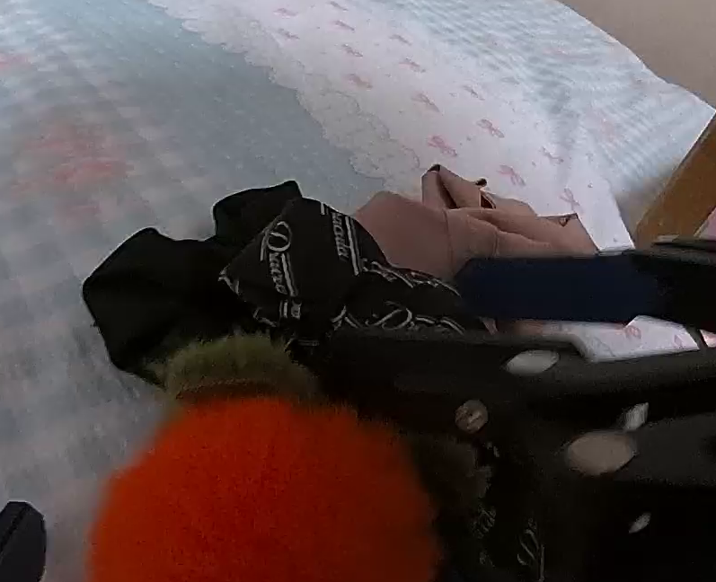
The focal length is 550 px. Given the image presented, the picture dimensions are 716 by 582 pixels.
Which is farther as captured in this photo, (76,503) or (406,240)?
(406,240)

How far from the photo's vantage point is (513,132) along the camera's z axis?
28.8 centimetres

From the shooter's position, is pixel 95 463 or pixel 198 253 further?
pixel 198 253

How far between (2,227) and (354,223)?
110 millimetres

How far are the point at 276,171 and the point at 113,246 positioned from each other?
0.071 metres

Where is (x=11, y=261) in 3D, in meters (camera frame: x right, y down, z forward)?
(-0.102, -0.012, 0.143)

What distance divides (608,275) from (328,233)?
0.081 metres

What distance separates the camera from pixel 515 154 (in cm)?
27.1

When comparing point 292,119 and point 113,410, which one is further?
point 292,119

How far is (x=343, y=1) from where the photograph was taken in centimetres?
34.9

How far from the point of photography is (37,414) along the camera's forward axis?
0.385ft

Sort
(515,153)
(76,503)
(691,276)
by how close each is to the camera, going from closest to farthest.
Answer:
(76,503) → (691,276) → (515,153)

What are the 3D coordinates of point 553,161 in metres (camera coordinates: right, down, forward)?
(0.108, -0.071, 0.282)

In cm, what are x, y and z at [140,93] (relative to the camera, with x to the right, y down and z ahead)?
(-8.8, -8.8, 21.5)

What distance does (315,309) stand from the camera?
0.130m

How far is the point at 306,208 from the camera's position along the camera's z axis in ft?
0.475

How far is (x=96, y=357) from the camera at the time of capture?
133 mm

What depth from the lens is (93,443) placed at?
0.388ft

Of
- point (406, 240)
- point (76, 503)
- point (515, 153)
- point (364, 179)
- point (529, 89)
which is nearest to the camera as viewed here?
point (76, 503)

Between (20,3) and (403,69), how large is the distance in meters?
0.228

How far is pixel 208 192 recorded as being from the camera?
7.29 inches

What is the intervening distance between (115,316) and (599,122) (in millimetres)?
339

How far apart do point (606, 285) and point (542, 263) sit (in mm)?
20
